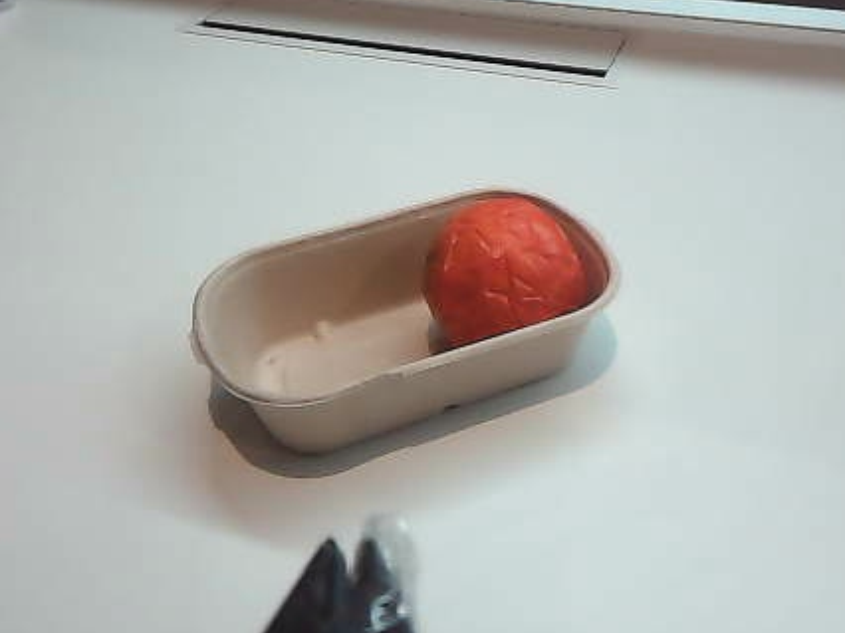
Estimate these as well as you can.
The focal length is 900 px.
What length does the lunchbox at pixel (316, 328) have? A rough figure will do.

Somewhere around 19 cm.

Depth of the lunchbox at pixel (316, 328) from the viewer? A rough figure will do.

The lunchbox at pixel (316, 328) sits about 45 cm away.

